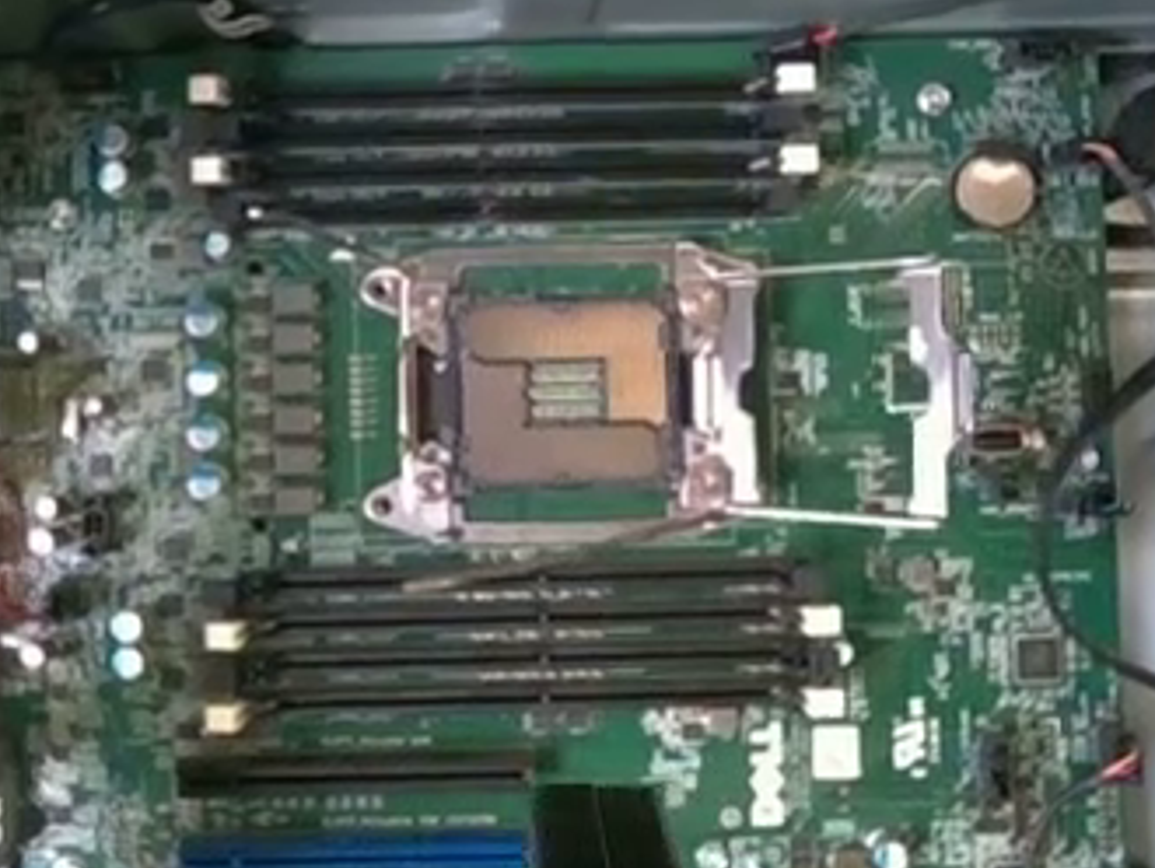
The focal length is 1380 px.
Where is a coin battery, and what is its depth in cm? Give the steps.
Location: (992, 190)
Edges: (950, 185), (1041, 185)
Apparent size = 1041 - 950 = 91 px
Physical size ~ 2.4 cm
Distance from the camera = focal length * physical size / apparent size = 1380 * 2.4 / 91 = 36.4 cm
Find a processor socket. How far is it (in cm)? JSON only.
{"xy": [565, 383], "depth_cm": 35.7}
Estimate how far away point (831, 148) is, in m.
0.36
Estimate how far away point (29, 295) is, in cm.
35.9
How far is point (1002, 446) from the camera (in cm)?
34.8
